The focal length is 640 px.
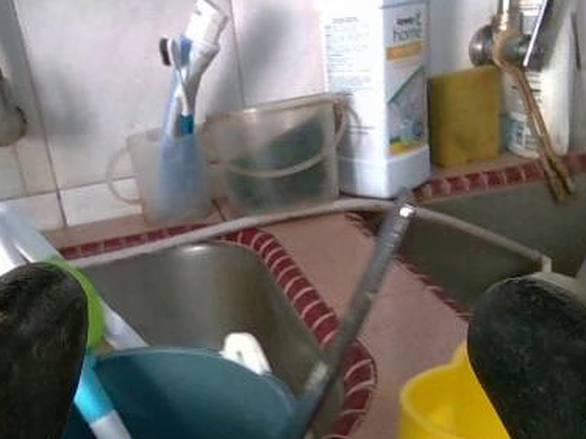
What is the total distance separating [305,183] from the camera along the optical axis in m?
0.525

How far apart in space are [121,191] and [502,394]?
21.46 inches

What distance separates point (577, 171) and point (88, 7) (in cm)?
49.0

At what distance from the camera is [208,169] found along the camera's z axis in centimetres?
55.8

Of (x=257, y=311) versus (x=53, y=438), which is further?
(x=257, y=311)

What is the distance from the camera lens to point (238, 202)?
53.4cm

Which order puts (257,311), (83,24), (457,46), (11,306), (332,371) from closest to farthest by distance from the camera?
(11,306)
(332,371)
(257,311)
(83,24)
(457,46)

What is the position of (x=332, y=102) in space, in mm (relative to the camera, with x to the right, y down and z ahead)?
(32, -99, 542)

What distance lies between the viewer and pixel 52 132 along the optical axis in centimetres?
57.2

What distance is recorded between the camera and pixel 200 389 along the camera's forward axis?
0.169 m

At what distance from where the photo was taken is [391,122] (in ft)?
1.808

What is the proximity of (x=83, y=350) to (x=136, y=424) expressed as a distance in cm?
8.6

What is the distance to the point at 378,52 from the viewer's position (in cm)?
53.2

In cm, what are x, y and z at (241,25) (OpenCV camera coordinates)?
(-4.9, -18.1, 59.6)

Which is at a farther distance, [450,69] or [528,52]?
[450,69]

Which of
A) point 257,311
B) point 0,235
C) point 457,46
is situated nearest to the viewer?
point 0,235

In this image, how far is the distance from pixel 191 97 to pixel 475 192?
11.00 inches

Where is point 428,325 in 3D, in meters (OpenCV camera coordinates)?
(0.076, 0.060, 0.356)

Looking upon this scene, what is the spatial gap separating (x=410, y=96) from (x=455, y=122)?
0.101 metres

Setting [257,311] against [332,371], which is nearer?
[332,371]

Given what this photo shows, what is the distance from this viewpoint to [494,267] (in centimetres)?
62.9

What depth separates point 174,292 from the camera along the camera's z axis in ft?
1.795

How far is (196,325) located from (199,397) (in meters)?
0.396
